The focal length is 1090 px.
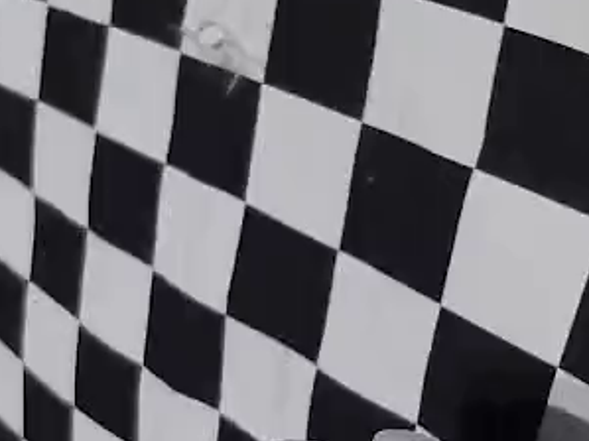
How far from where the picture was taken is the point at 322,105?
0.159m

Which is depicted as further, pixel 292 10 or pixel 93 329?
pixel 93 329

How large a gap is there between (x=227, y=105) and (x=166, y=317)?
4.4cm

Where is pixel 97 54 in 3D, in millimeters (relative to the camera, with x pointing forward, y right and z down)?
(195, -36, -31)

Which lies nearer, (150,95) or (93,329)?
(150,95)

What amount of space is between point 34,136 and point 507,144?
0.363ft

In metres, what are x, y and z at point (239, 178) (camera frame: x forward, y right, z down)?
(0.174, -0.009, -0.007)

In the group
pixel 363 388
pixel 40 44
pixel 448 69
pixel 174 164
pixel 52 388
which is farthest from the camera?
pixel 52 388

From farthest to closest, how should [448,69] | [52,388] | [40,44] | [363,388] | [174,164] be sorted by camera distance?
[52,388], [40,44], [174,164], [363,388], [448,69]

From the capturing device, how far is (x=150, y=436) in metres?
0.205

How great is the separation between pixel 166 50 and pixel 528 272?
7.6 centimetres

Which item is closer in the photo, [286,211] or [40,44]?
[286,211]

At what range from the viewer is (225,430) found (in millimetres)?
189

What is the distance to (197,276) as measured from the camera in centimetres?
18.6

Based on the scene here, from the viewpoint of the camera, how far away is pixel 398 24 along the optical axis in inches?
5.78

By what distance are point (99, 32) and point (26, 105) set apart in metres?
0.030

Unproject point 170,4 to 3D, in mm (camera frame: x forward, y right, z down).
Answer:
(178, -21, -37)

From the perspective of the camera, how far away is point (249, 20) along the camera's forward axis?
0.166 metres

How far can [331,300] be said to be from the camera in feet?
0.543

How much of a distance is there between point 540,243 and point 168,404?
0.292 ft

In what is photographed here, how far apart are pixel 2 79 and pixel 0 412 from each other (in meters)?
0.082

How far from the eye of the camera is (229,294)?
0.181m

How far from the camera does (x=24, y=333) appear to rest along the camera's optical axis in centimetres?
23.2
